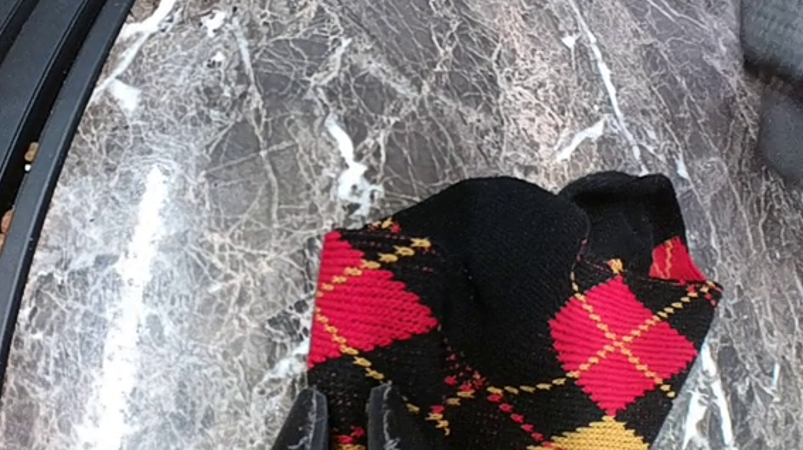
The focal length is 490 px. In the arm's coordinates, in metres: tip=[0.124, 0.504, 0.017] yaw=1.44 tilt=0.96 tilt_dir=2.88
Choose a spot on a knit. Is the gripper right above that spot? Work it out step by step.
Knit: at (534, 319)
Where the gripper would land: (337, 411)
Gap right in the image ~ 0.041 m
Gap up in the image ~ 0.018 m
Image right, in the arm's axes = (cos(yaw), sin(yaw)) = (cos(1.44), sin(1.44)) = (0.130, 0.991)
Image up, in the arm's axes = (-sin(yaw), cos(yaw)) = (-0.991, 0.130)
Move = gap right * image right + gap up * image up = 0.041 * (0.130, 0.991) + 0.018 * (-0.991, 0.130) = (-0.013, 0.043) m
Goal = tip + move = (0.124, 0.504) + (-0.013, 0.043) = (0.111, 0.547) m
Distance to move = sqrt((-0.013)**2 + 0.043**2) = 0.045 m
Lined up (within 0.02 m)? 0.045 >= 0.02, so no
